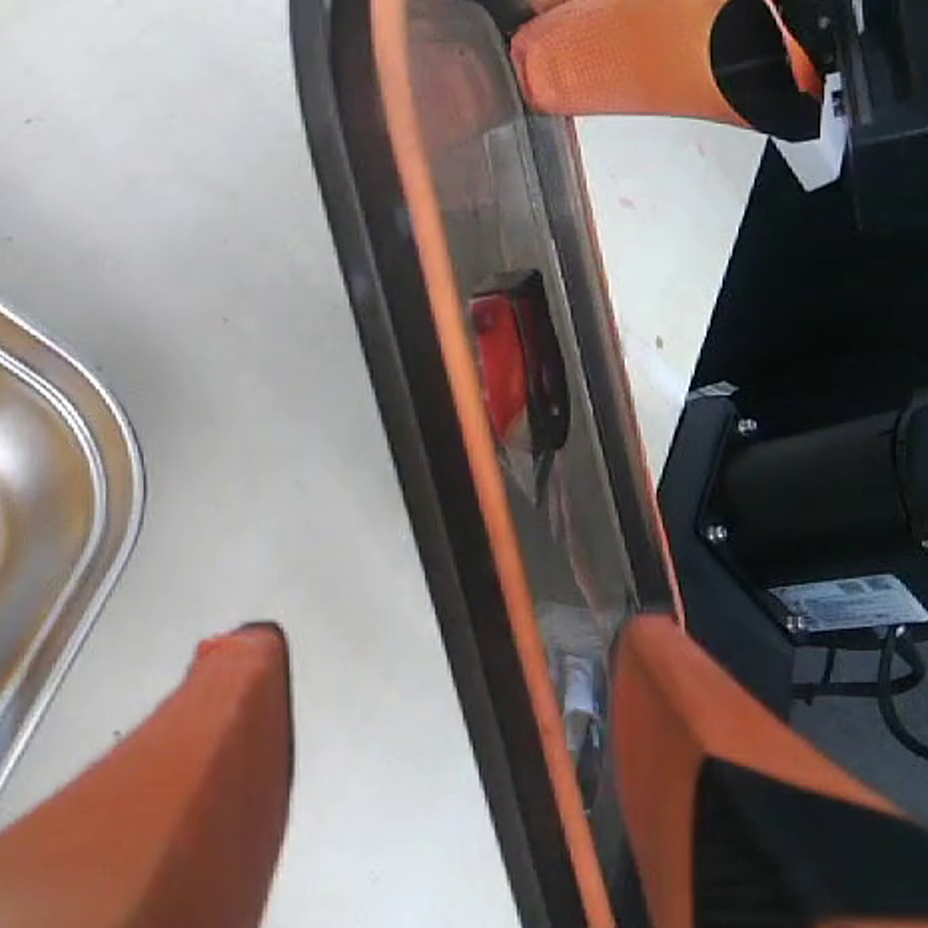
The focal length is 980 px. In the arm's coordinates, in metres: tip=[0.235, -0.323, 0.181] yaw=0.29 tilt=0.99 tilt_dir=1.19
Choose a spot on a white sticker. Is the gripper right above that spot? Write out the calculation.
White sticker: at (837, 599)
Spot straight below the gripper: (29, 737)
Offset right in the image ≈ 0.360 m
Offset up in the image ≈ 0.075 m
Image right, in the arm's axes = (cos(yaw), sin(yaw)) = (cos(0.29), sin(0.29)) = (0.958, 0.286)
Image up, in the arm's axes = (-sin(yaw), cos(yaw)) = (-0.286, 0.958)
Move = offset right × image right + offset up × image up = 0.360 × (0.958, 0.286) + 0.075 × (-0.286, 0.958) = (0.323, 0.175) m
New position = tip + move = (0.235, -0.323) + (0.323, 0.175) = (0.558, -0.148) m
Distance to move = √(0.323² + 0.175²) = 0.367 m
Lined up (within 0.02 m)? 0.367 ≥ 0.02, so no
